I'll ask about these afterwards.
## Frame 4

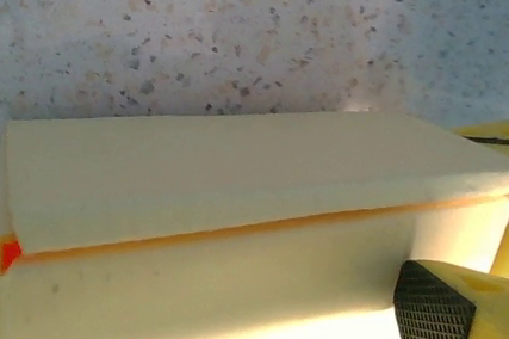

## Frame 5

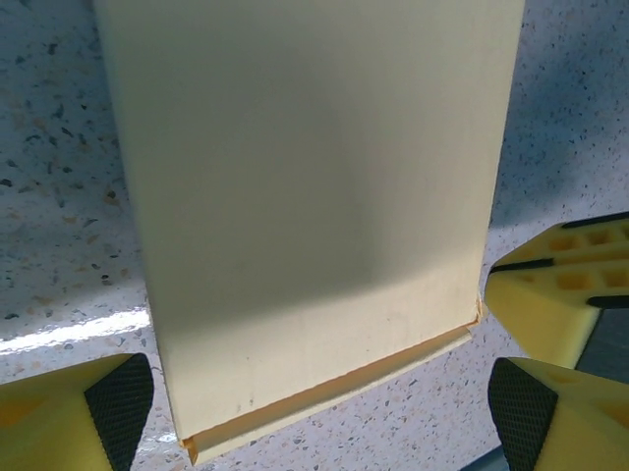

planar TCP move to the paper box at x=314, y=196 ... left by 0.00 m, up by 0.04 m
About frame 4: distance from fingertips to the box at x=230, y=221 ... 0.03 m
